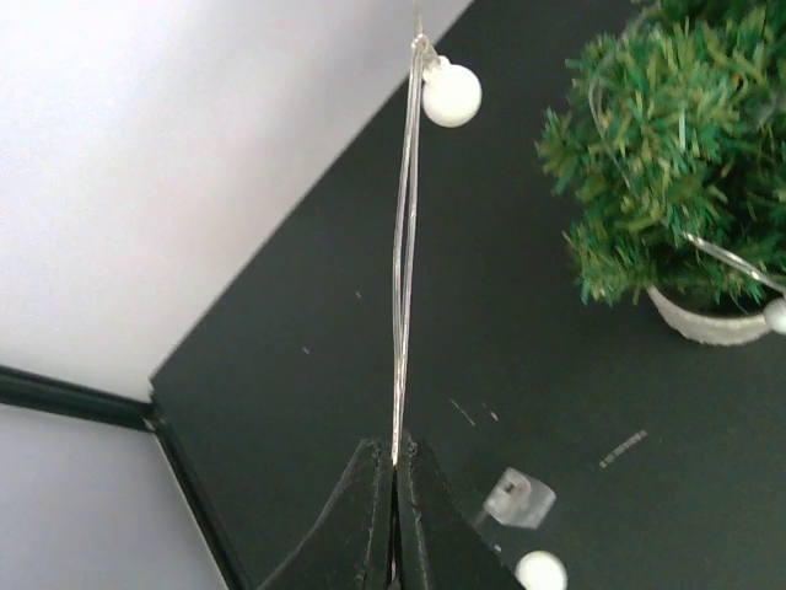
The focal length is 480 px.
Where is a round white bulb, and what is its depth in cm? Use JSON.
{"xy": [538, 570], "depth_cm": 34.7}
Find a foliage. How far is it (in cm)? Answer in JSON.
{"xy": [683, 153], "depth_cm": 17.5}
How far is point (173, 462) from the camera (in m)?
0.613
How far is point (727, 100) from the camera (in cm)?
17.0
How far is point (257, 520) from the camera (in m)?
0.480
